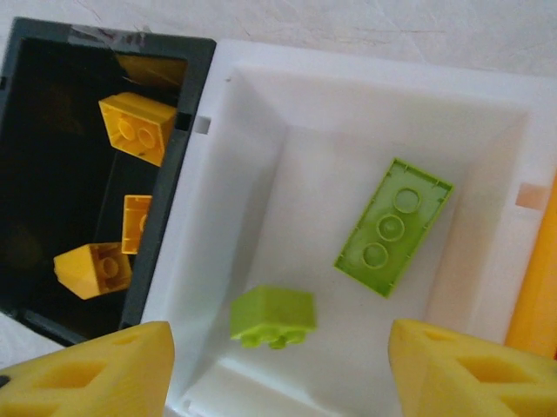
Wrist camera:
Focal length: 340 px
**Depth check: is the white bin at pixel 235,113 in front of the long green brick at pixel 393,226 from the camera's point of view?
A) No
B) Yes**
B

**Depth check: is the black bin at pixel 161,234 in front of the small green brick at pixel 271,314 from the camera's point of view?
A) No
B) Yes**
B

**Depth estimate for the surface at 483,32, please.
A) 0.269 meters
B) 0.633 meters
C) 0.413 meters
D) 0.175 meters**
D

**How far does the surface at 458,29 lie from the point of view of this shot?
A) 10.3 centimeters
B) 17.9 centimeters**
B

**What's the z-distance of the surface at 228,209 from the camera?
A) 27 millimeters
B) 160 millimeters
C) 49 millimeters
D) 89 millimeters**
B

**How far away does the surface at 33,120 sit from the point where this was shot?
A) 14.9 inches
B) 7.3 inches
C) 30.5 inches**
B

